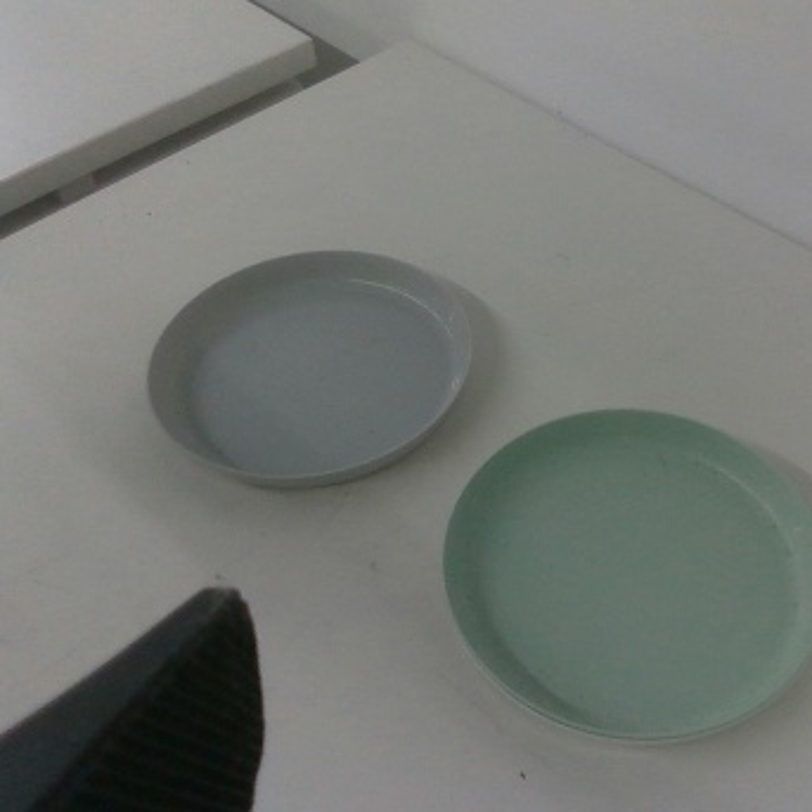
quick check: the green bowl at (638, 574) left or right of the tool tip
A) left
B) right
B)
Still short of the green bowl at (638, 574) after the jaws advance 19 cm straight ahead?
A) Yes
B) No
A)
